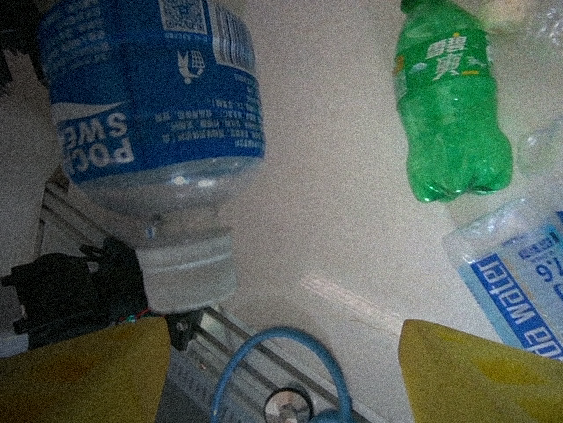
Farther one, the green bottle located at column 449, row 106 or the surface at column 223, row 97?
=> green bottle located at column 449, row 106
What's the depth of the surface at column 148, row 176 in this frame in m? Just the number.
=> 0.090
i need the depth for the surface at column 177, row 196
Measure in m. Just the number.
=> 0.096
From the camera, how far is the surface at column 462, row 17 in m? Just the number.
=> 0.210
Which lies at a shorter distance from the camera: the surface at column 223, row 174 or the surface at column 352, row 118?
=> surface at column 223, row 174
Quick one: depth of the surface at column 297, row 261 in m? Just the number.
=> 0.329
